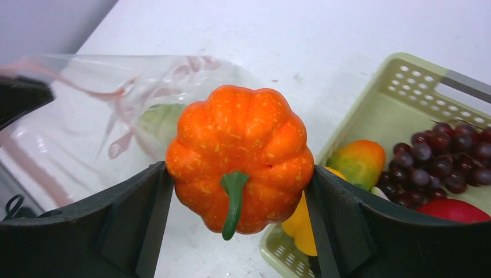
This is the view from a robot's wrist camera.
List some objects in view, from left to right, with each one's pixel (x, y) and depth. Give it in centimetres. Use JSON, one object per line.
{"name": "yellow bell pepper", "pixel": [298, 226], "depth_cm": 24.7}
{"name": "orange green mango", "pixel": [362, 162], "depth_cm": 30.4}
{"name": "red fruit", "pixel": [398, 147], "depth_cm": 31.9}
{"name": "green plastic basket", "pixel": [400, 100], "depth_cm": 36.2}
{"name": "red fruit", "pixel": [417, 198], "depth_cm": 29.4}
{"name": "red fruit", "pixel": [421, 137], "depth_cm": 30.1}
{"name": "red fruit", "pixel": [438, 193], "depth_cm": 29.1}
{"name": "red fruit", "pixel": [440, 142], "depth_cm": 28.2}
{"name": "dark red grape bunch", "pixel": [444, 156], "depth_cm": 28.5}
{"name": "red fruit", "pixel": [445, 128], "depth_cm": 29.8}
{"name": "red fruit", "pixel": [455, 210], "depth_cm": 25.9}
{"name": "red fruit", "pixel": [464, 164], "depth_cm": 28.3}
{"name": "red fruit", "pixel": [485, 136], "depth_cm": 28.4}

